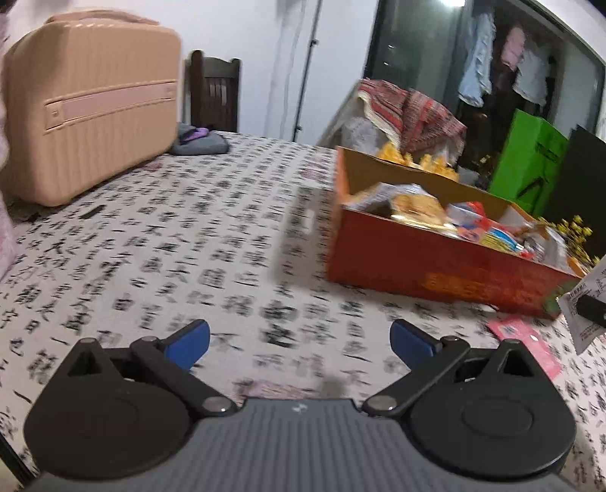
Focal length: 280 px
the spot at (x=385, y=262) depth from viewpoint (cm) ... 22.6
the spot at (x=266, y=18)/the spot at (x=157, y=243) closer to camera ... spot at (x=157, y=243)
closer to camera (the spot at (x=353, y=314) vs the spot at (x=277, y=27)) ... spot at (x=353, y=314)
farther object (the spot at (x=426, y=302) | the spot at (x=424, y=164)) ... spot at (x=424, y=164)
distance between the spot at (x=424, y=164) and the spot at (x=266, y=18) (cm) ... 130.1
